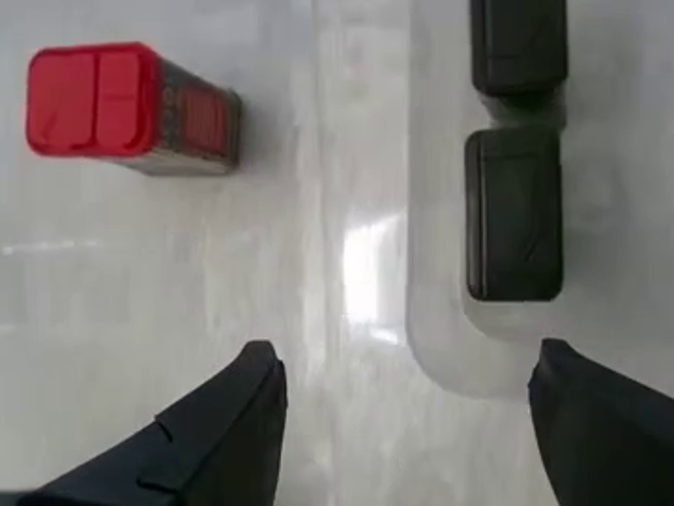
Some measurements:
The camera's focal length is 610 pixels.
- If the red spice container at <122, 109> were pushed to the left in the image, would it end up nearer the photo's centre?
= no
- If the red lid were moved to the opposite side of the gripper, would it then be to the right of the gripper from the camera's view?
= yes
- If the right half of the photo were blacked out, could you still see the red lid?
= yes
